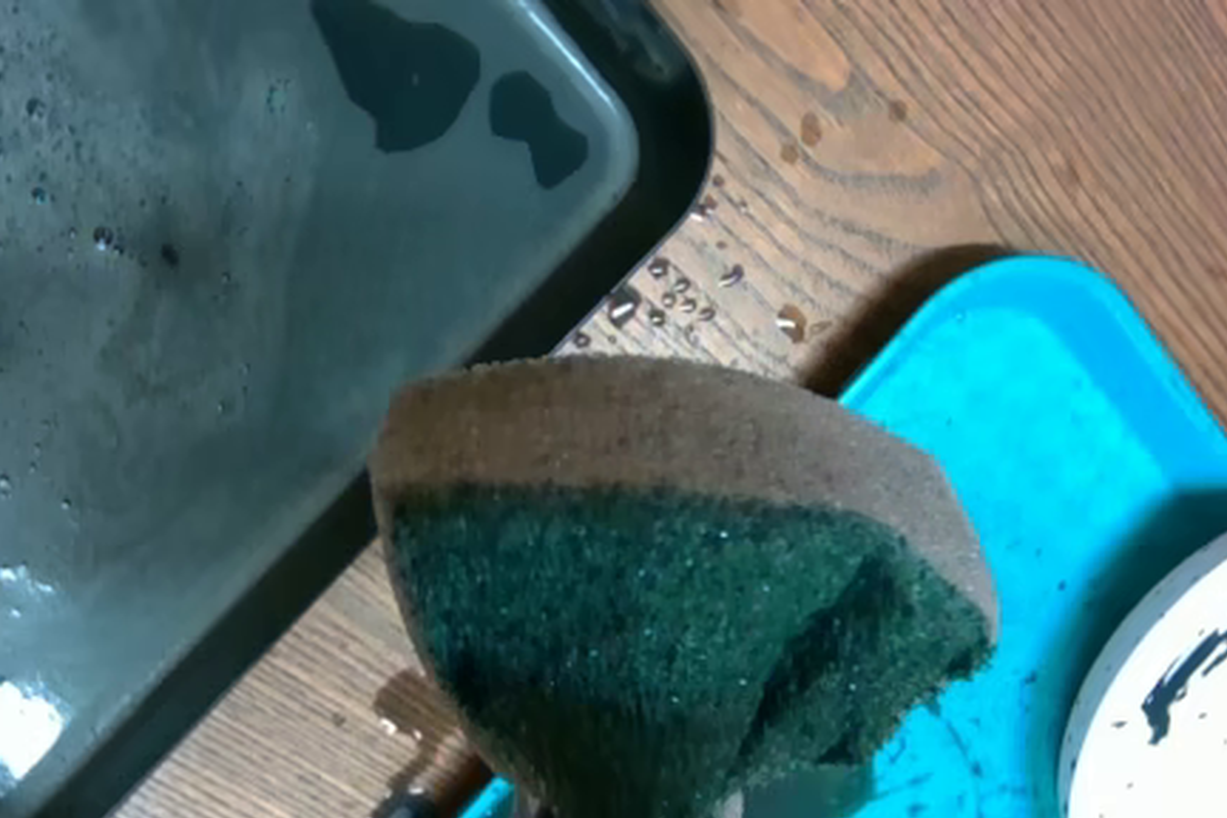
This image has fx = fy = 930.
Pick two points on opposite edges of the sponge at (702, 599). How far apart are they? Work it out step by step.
Actual size ≈ 4.1 cm
Edge pixels: (549, 361), (808, 765)
Size in pixels = √((808 - 549)² + (765 - 361)²) = 480 px
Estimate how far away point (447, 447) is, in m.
0.074
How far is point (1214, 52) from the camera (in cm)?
26.9
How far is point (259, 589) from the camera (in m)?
0.232
